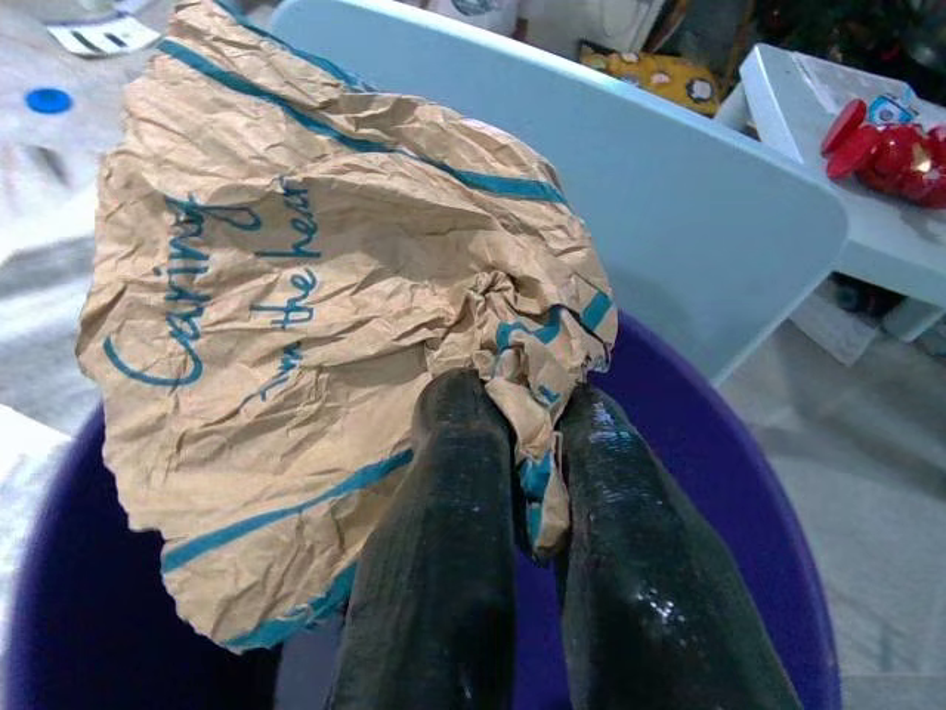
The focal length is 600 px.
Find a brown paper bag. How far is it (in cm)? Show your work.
Location: (320, 243)
Opposite edges: (260, 645), (397, 95)
Size in the image = √((397 − 260)² + (645 − 95)²) = 567 px
Real size ≈ 11.3 cm
Distance = focal length × real size ÷ size in the image = 600 × 11.3 ÷ 567 = 12.0 cm
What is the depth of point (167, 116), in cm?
13.5
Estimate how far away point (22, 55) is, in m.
1.152
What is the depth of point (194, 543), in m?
0.109
